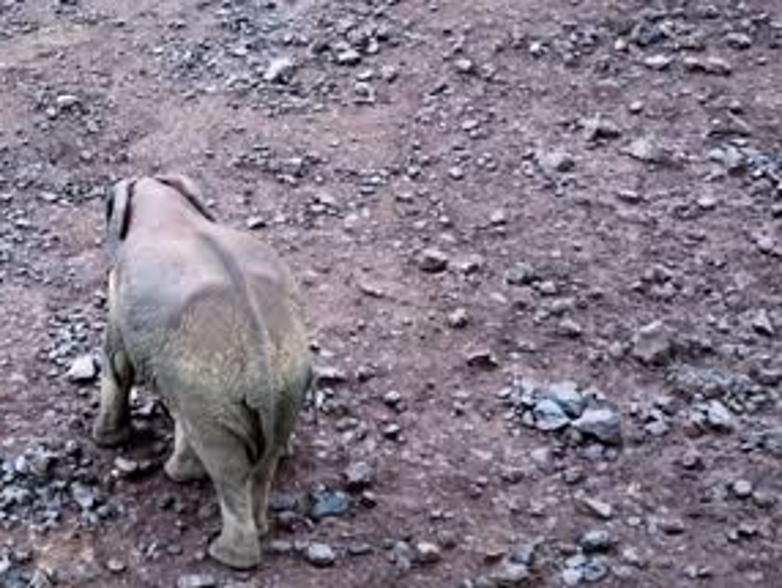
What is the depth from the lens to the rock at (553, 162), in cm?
704.5
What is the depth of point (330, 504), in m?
5.18
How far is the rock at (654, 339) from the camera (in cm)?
585.9
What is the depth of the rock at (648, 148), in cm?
705.1
